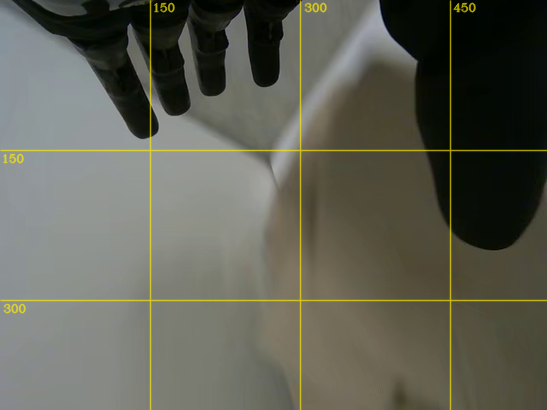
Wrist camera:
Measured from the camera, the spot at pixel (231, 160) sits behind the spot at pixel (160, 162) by 10.2 cm.
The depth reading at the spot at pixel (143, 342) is 34.6 cm.
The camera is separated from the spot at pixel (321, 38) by 55.2 cm.
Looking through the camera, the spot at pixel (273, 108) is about 59.7 cm away.
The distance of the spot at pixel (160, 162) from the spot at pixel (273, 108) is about 22.8 cm.
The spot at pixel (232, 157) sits 59.7 cm from the camera.
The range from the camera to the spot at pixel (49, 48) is 49.3 cm.
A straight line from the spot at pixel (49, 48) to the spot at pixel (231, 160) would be 31.4 cm long.
